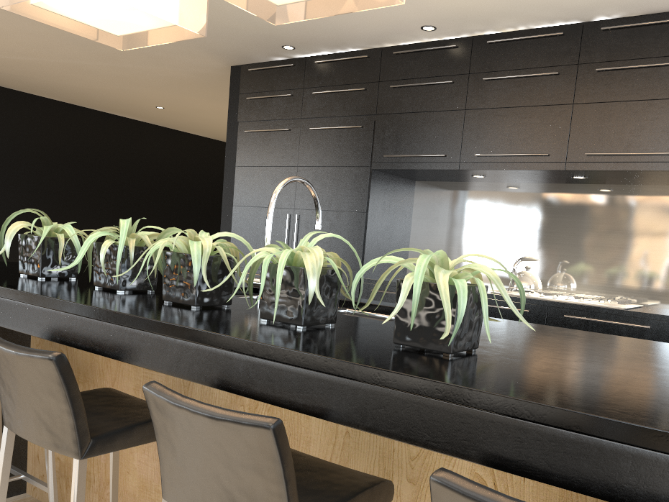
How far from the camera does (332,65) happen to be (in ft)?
16.7

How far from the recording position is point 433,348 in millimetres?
1307

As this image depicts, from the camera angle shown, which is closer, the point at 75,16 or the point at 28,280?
the point at 28,280

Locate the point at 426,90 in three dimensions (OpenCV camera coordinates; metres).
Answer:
(0.65, -1.11, 4.59)

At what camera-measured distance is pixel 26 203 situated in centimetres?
788

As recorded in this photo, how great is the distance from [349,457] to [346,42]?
12.1ft

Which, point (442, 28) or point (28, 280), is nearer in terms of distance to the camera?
point (28, 280)

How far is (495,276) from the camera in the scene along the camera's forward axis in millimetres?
1308

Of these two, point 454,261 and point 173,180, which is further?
point 173,180

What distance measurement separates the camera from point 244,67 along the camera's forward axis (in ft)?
18.5

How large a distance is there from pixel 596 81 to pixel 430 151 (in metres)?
1.14

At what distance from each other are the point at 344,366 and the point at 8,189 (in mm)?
7679

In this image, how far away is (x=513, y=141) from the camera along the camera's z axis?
4200 mm

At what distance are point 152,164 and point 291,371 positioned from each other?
28.3 ft

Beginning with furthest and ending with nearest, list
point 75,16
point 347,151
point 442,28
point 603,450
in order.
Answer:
point 347,151 > point 442,28 > point 75,16 > point 603,450

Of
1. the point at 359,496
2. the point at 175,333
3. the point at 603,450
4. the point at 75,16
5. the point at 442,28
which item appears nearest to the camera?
the point at 603,450

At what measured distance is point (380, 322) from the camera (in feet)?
5.85

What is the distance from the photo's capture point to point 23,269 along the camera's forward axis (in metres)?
2.26

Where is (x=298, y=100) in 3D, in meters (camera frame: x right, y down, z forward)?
(-0.29, -1.20, 5.27)

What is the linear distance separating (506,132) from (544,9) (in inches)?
29.1

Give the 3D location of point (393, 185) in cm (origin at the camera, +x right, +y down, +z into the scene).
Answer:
(47, -51, 511)

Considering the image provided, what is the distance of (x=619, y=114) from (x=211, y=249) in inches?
117

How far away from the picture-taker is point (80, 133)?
842 cm
